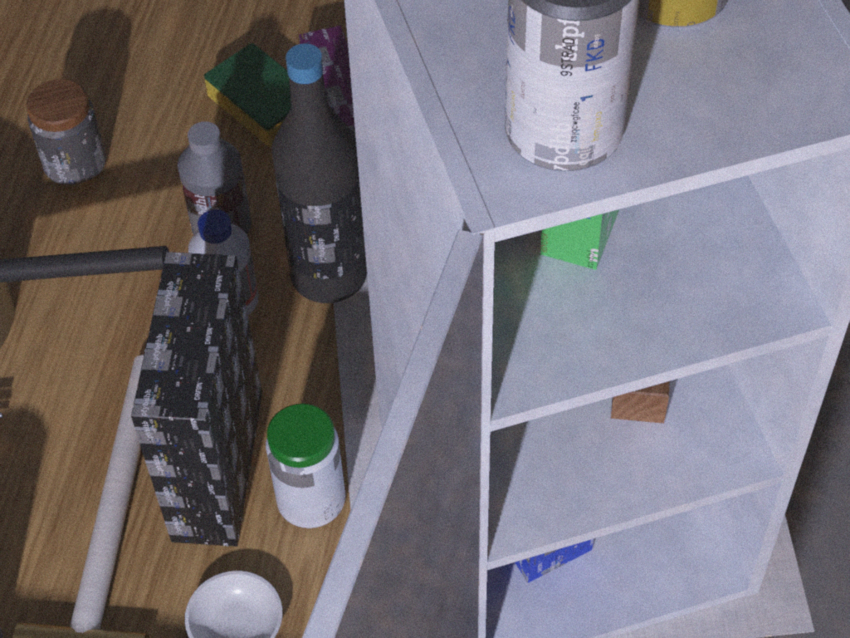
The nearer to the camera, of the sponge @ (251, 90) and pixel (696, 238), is pixel (696, 238).
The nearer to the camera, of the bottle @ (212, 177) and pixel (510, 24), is pixel (510, 24).
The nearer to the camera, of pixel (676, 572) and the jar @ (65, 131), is pixel (676, 572).
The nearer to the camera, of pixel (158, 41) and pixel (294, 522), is pixel (294, 522).
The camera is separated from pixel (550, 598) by 4.6 feet.
